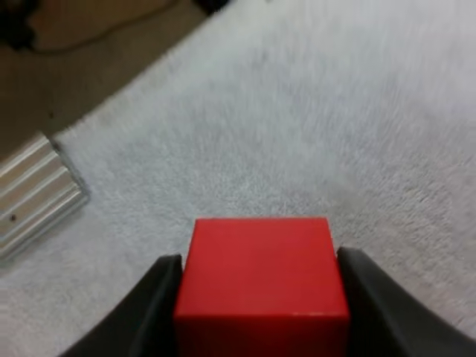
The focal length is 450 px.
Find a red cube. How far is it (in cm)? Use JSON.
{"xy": [262, 291], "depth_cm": 10.8}
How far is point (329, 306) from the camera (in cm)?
10.4
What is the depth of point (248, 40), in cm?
41.7
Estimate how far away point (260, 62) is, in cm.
40.6
